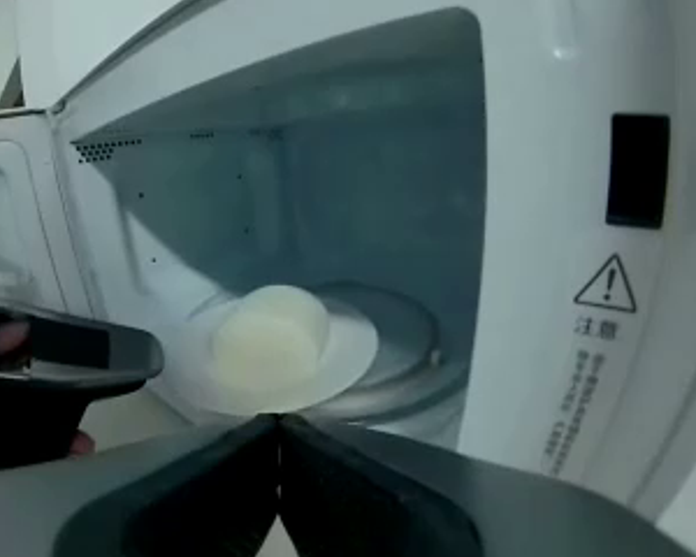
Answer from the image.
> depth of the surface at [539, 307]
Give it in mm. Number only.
79
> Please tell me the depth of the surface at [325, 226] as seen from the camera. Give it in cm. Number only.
41.0
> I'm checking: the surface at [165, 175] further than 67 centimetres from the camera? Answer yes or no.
No
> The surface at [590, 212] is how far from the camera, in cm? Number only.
6.5
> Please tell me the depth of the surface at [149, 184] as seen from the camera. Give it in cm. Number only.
27.4
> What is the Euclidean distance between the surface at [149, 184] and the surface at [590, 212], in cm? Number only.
31.6
